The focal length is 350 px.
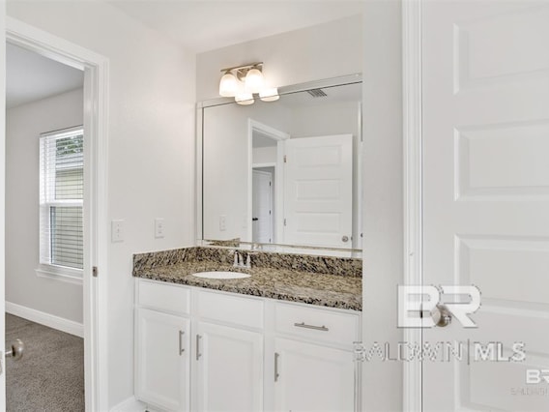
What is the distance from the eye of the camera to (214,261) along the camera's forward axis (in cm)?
254

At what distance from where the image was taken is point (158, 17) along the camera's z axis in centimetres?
213

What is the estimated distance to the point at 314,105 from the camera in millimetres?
2179

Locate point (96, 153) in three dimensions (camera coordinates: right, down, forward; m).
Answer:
(-0.98, -0.29, 1.96)

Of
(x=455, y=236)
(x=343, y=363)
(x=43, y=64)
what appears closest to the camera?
(x=455, y=236)

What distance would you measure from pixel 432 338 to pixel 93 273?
1731mm

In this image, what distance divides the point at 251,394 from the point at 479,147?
150 cm

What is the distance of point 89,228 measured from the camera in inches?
77.3

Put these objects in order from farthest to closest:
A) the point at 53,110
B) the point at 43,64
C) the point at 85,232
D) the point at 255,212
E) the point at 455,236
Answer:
1. the point at 53,110
2. the point at 43,64
3. the point at 255,212
4. the point at 85,232
5. the point at 455,236

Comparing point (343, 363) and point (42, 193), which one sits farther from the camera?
point (42, 193)

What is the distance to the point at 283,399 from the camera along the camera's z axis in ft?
5.46

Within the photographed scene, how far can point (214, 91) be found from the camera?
2560mm

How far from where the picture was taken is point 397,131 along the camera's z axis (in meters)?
1.29

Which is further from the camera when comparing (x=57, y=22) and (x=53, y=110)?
(x=53, y=110)

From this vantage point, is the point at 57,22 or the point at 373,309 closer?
the point at 373,309

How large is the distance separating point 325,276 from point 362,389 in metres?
0.75

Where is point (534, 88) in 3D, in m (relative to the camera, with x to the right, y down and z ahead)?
(0.82, -0.37, 1.09)

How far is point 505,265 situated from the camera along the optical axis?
3.74 ft

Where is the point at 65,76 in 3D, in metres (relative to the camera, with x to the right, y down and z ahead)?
(-1.83, -1.13, 3.12)

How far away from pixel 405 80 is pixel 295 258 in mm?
1283

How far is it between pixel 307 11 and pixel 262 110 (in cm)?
65

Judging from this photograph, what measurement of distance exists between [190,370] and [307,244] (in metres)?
0.98

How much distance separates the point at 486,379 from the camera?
3.87 ft
